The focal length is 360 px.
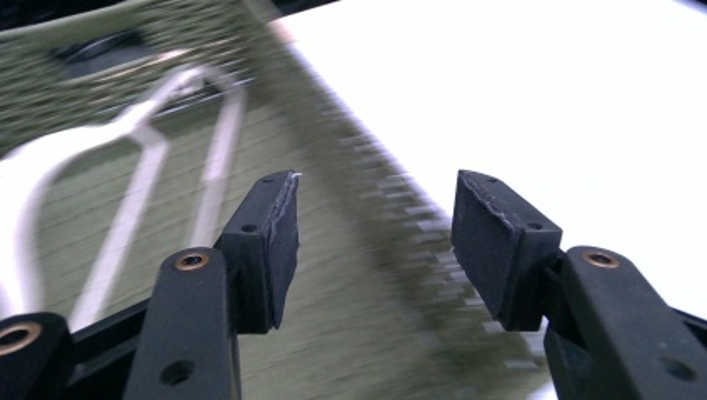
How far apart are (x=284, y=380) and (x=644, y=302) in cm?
22.4

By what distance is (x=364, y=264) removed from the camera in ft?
0.934

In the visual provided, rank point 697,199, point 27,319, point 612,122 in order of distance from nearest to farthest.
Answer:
point 27,319 < point 697,199 < point 612,122

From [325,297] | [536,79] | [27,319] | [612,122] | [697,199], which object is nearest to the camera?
[27,319]

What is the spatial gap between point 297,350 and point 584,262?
0.215 metres

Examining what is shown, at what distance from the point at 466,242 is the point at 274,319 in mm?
56

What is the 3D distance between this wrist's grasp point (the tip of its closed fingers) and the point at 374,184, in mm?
141

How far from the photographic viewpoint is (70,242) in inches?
11.64

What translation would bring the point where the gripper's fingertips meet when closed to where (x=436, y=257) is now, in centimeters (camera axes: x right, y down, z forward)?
(4.5, 3.9, 10.9)

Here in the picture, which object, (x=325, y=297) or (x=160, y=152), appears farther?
(x=160, y=152)

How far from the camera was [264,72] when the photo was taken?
38.4 centimetres

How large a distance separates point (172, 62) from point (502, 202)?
36.5cm

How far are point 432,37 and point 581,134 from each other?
22.3cm

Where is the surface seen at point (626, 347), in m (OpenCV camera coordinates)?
(0.039, 0.021, 0.052)

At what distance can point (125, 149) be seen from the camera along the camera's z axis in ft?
1.165

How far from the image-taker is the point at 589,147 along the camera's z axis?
0.368 metres

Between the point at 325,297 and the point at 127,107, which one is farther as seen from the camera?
the point at 127,107

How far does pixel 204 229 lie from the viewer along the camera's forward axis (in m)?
0.304

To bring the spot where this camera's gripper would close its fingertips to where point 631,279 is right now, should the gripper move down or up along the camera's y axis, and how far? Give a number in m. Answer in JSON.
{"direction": "down", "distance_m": 0.019}

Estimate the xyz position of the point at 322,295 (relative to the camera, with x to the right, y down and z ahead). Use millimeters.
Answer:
(-23, 71, 270)

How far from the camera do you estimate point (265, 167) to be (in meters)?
0.343

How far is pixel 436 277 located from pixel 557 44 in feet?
1.367

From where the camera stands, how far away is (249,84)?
409 millimetres

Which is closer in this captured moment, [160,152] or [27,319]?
[27,319]

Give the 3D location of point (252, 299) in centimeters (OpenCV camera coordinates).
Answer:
(-2.2, 2.2, 8.0)

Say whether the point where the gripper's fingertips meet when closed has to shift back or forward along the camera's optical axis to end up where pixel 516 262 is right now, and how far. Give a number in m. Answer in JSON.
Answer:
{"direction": "back", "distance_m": 0.028}

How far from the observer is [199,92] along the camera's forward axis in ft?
1.267
